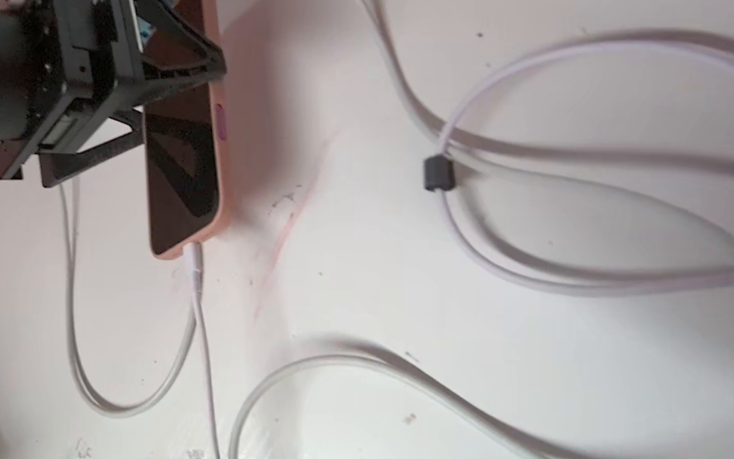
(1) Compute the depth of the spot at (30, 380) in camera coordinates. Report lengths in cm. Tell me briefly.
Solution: The z-distance from the camera to the spot at (30, 380) is 37.6 cm.
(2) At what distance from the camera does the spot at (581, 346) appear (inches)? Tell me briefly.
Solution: The distance from the camera to the spot at (581, 346) is 9.0 in.
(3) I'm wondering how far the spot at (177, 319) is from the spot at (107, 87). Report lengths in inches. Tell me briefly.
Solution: As the crow flies, the spot at (107, 87) to the spot at (177, 319) is 6.5 in.
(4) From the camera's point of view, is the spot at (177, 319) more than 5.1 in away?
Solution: Yes.
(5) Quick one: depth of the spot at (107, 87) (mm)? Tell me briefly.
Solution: The camera sees the spot at (107, 87) at a depth of 201 mm.
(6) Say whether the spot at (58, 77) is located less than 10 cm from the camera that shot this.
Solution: No.
